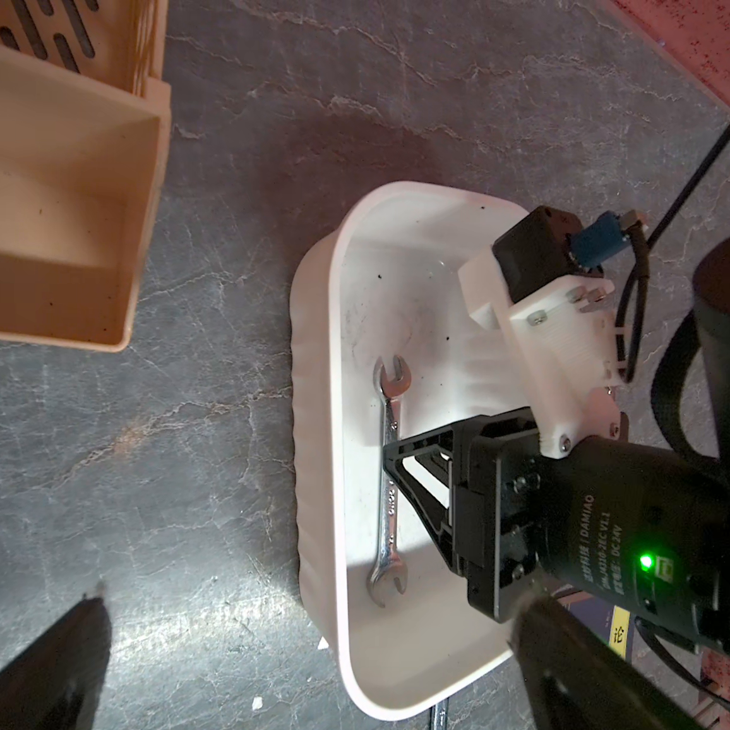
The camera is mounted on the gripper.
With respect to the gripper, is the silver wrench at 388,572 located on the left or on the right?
Right.
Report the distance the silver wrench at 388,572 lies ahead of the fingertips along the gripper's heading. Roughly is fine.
0.13m.
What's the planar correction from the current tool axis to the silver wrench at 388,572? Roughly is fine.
Right 0.05m / down 0.15m.
